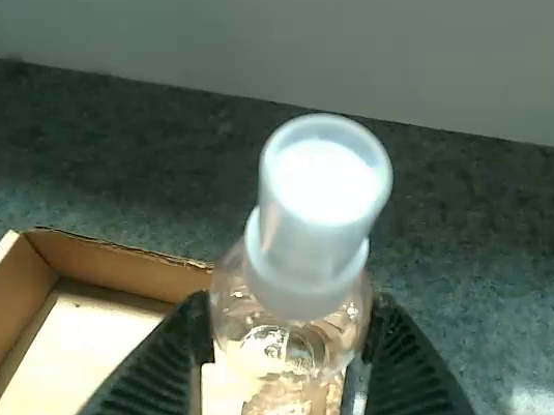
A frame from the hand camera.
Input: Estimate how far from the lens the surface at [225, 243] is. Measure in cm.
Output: The surface at [225, 243] sits about 25.5 centimetres away.
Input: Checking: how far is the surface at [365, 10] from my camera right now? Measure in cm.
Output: About 25.4 centimetres.
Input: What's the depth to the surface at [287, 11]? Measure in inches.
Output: 10.5 inches or so.
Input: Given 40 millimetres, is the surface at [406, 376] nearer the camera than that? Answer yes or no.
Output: No
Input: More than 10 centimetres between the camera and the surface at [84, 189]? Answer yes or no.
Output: Yes
